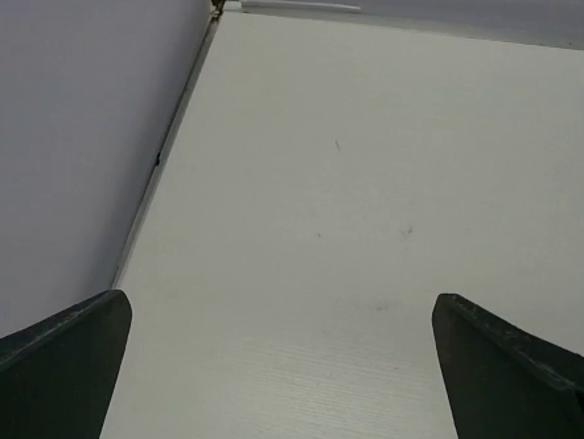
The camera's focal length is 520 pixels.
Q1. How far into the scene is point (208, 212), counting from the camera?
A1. approximately 22.7 inches

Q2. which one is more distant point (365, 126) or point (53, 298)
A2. point (365, 126)

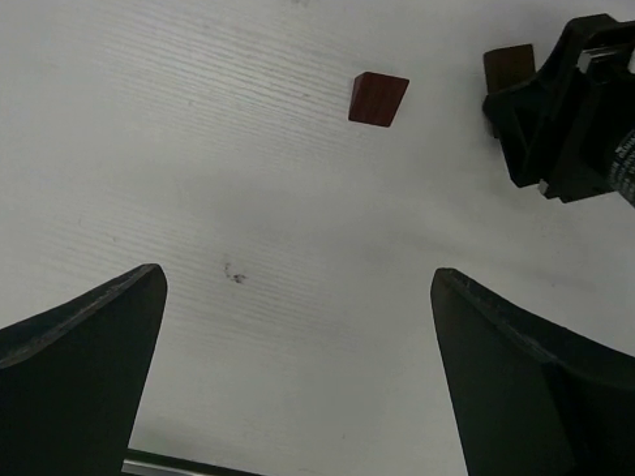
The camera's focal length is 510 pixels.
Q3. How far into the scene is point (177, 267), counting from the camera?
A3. approximately 13.4 inches

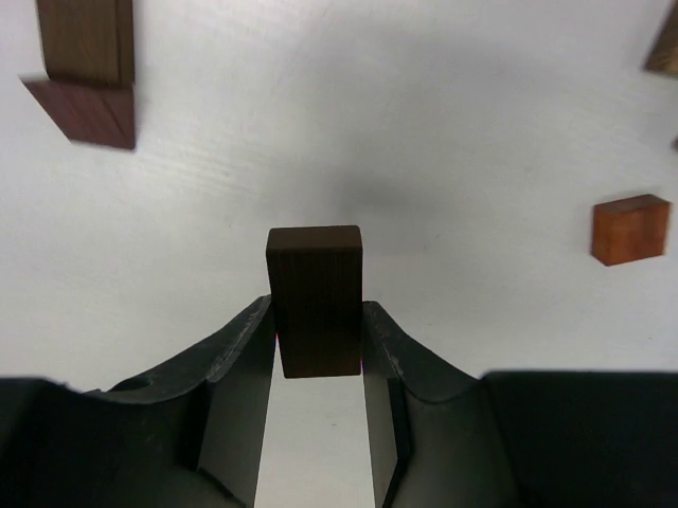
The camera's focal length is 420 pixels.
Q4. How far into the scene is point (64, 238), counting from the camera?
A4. approximately 8.1 inches

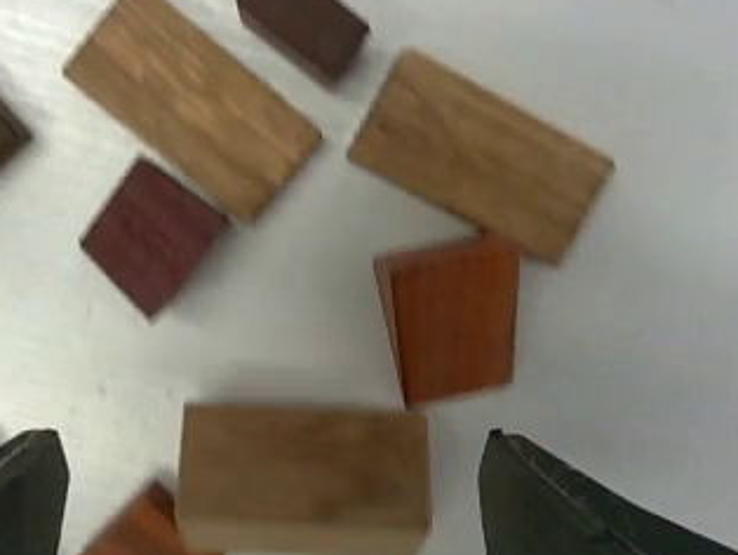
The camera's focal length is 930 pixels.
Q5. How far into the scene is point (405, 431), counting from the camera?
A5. approximately 8.7 inches

